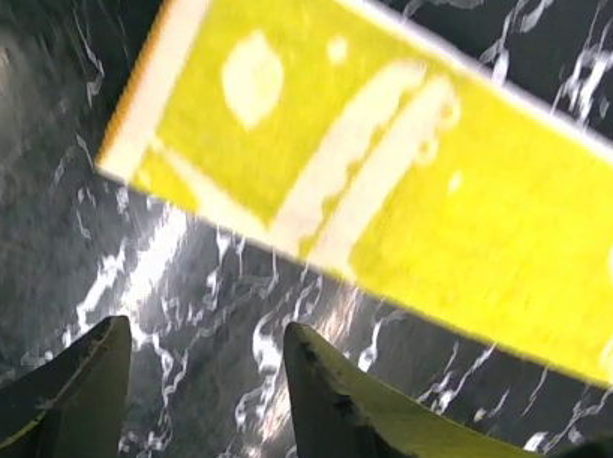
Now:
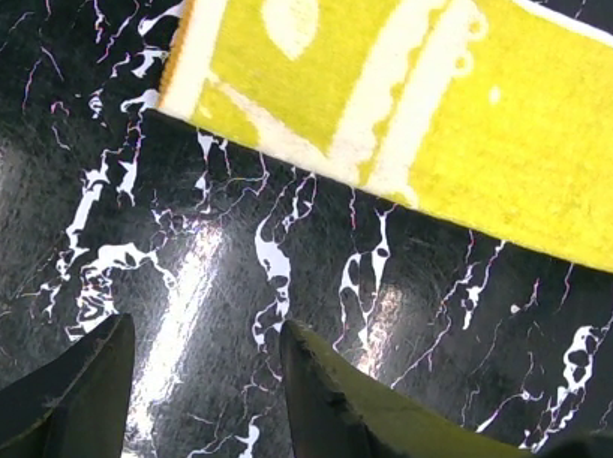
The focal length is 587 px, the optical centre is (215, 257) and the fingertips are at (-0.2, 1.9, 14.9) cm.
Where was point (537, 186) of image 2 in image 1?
[480, 274]
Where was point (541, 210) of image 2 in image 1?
[480, 297]
